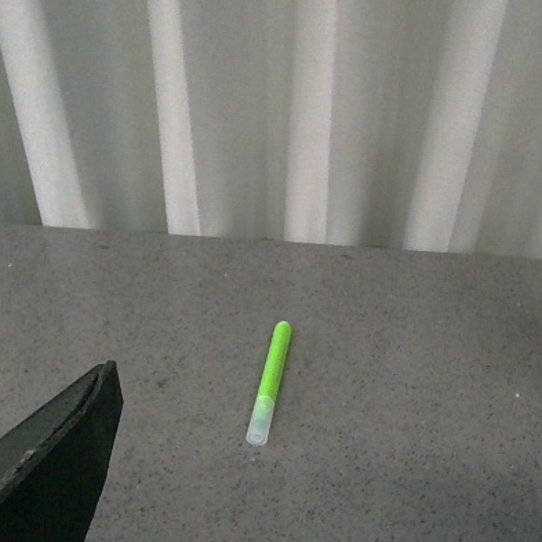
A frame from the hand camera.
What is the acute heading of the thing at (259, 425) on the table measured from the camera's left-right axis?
Roughly 80°
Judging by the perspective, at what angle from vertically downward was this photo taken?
Roughly 59°
